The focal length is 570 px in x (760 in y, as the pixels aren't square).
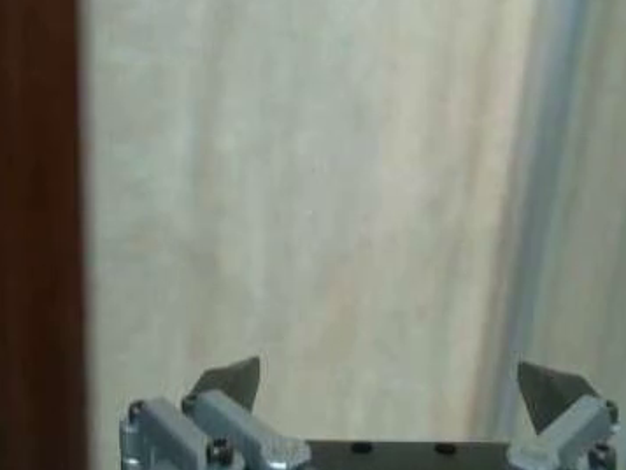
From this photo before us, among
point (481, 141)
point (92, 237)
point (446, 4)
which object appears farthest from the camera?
point (481, 141)

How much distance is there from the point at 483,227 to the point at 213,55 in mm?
362

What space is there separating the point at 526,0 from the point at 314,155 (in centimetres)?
28.1

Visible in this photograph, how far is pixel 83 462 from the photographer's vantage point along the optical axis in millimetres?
459

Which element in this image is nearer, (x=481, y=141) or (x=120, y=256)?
(x=120, y=256)

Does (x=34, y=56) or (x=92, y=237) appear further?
(x=92, y=237)

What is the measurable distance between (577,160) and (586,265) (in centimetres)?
10.9

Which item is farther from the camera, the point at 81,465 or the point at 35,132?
the point at 81,465

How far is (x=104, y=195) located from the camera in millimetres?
428

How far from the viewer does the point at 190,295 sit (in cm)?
48.5

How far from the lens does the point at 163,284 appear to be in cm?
47.1

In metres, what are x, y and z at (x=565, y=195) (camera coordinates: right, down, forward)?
(0.309, -0.036, 0.672)

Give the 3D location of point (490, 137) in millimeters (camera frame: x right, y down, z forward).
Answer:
(199, -81, 621)

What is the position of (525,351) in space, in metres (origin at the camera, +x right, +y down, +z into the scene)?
(0.272, 0.111, 0.714)

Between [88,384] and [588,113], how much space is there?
0.58 meters

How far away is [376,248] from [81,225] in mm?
278

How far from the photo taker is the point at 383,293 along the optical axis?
1.965ft

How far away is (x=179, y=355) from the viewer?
496 millimetres

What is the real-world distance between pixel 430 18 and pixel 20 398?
412mm

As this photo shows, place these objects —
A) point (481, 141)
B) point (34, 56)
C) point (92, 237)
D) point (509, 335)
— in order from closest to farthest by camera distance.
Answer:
1. point (34, 56)
2. point (92, 237)
3. point (481, 141)
4. point (509, 335)

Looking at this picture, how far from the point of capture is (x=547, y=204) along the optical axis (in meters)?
0.67

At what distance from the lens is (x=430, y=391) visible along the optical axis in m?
0.68

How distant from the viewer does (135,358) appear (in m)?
0.47
